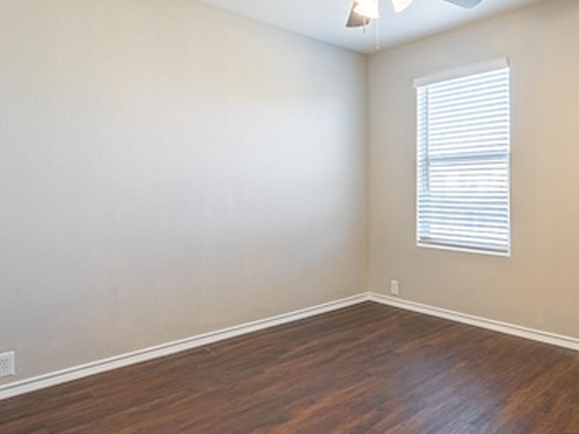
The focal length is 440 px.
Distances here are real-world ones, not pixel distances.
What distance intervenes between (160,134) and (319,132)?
1.47 meters

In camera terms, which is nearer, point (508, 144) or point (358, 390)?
point (358, 390)

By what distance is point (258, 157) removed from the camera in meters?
3.88

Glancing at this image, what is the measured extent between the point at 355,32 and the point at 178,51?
153 cm

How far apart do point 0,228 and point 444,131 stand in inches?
129

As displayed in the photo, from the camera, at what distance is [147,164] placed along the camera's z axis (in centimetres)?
337

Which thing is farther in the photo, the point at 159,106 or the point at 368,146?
the point at 368,146

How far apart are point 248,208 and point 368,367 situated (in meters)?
1.63

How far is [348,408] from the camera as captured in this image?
2481 millimetres

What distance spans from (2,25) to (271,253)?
7.71 feet

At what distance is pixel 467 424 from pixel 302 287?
220cm

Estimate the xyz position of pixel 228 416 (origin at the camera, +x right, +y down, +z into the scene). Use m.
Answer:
(-0.28, 1.04, 2.54)

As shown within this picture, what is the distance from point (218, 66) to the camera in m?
3.61

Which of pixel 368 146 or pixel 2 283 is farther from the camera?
pixel 368 146

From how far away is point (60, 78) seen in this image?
3.02 m

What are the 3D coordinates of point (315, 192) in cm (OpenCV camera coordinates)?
(28, -25, 426)

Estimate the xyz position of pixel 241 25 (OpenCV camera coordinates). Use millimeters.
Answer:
(-366, -1586, 3692)

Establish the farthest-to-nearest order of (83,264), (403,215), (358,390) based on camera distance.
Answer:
(403,215) > (83,264) > (358,390)

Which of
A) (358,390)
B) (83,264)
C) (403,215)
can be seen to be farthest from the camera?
(403,215)

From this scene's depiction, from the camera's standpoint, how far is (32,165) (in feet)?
9.83

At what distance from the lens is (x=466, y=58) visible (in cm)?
356

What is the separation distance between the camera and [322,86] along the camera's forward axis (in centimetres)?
422

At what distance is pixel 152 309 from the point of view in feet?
11.4
